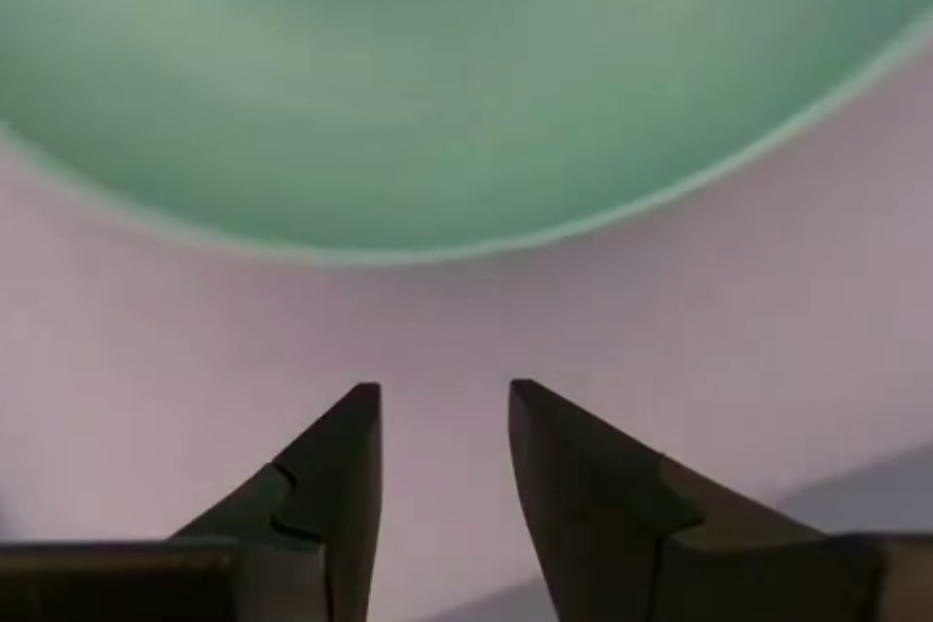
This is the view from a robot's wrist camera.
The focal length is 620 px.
* **fingertips to the teal plate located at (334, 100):** 7.0 cm
